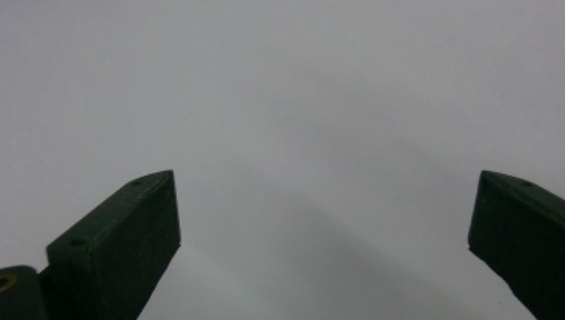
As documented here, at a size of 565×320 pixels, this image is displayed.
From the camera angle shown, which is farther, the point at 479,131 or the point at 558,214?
the point at 479,131

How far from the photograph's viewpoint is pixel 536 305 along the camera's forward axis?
0.072m

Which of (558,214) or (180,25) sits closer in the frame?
(558,214)

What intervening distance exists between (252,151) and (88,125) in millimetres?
87

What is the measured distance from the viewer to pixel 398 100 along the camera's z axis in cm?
18.7

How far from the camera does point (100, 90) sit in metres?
0.189

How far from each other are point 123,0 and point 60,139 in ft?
0.365

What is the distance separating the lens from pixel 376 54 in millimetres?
205

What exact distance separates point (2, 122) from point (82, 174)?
0.057 meters

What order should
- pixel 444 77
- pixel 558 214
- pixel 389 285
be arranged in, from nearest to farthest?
pixel 558 214 → pixel 389 285 → pixel 444 77

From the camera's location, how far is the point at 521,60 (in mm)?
204

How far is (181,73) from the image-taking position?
0.641 ft

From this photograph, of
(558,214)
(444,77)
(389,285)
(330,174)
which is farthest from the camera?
(444,77)

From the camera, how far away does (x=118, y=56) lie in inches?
7.94

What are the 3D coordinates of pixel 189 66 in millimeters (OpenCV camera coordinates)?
(-54, -55, 198)

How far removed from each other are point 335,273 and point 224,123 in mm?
93

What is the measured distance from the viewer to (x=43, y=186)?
0.522ft

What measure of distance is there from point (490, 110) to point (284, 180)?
0.126m

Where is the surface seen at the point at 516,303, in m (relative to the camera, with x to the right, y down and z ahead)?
(0.098, 0.060, 0.134)

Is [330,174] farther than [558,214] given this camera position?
Yes

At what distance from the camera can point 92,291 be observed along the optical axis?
0.204ft

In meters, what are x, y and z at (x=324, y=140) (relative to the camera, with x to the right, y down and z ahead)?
(0.022, -0.010, 0.173)

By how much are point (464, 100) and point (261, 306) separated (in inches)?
6.15
